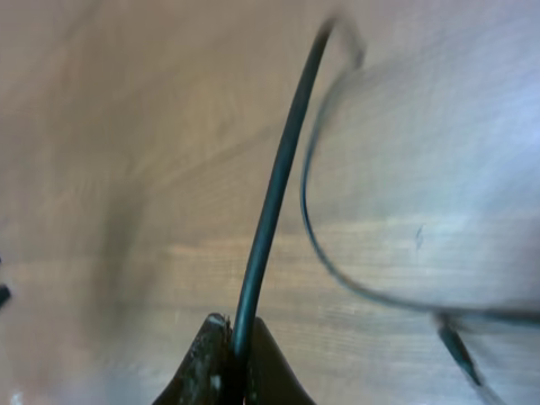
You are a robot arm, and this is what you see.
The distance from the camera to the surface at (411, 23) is 267 mm.
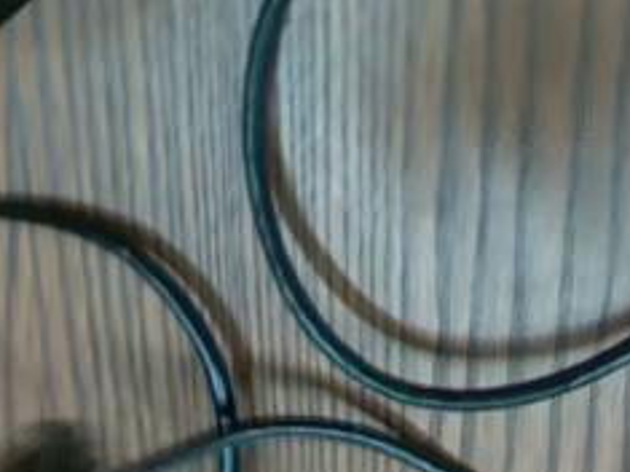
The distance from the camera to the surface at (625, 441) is 192 mm.
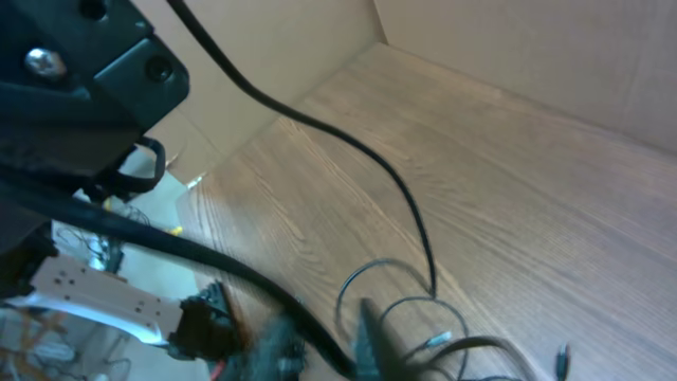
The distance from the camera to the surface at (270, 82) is 1015 mm.
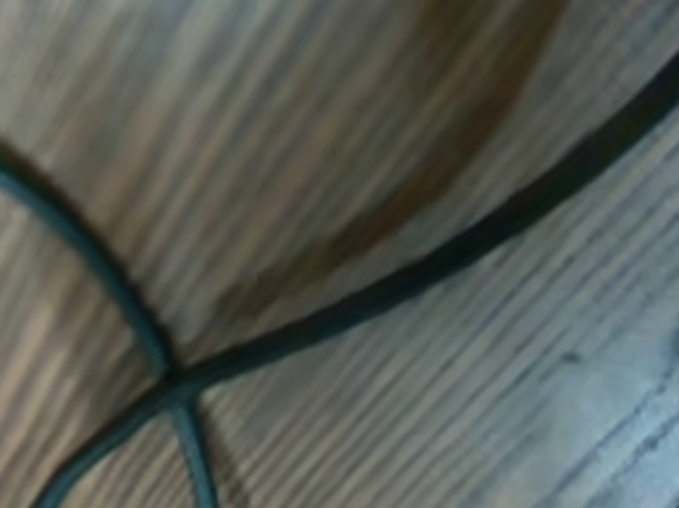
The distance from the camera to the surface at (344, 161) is 132 mm.
